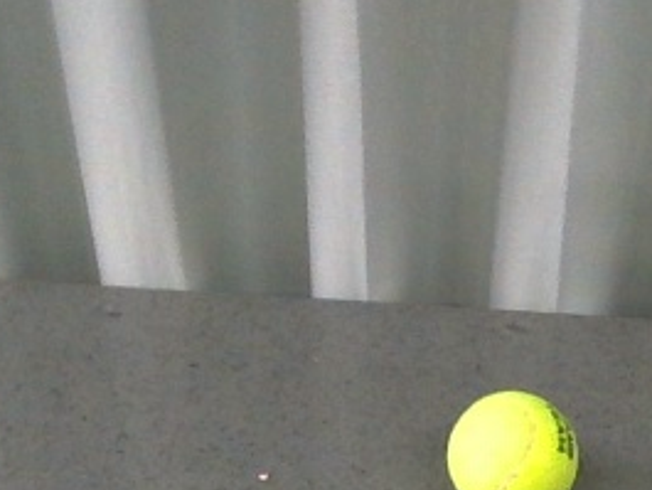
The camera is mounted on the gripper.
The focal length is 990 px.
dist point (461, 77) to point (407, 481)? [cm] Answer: 27.1 cm
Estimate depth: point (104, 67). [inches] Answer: 26.0 in
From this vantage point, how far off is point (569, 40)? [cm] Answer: 60.8 cm
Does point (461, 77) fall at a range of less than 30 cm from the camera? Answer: no
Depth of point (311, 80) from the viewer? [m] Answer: 0.655 m
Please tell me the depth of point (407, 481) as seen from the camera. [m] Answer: 0.526 m
